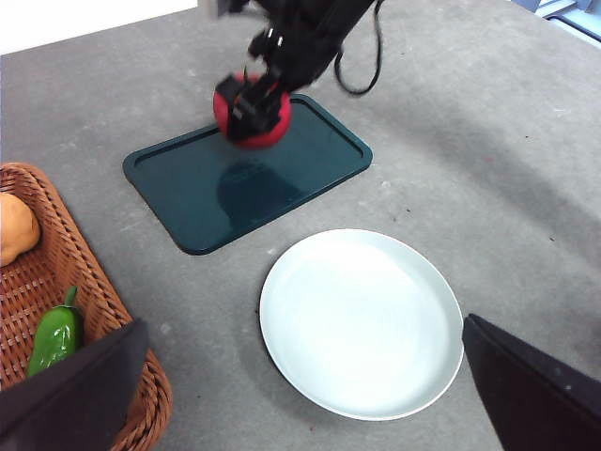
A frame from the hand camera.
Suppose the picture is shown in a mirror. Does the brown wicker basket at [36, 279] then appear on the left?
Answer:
no
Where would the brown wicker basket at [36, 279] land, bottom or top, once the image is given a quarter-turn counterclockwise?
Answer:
bottom
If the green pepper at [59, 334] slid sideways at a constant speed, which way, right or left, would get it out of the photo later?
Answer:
right
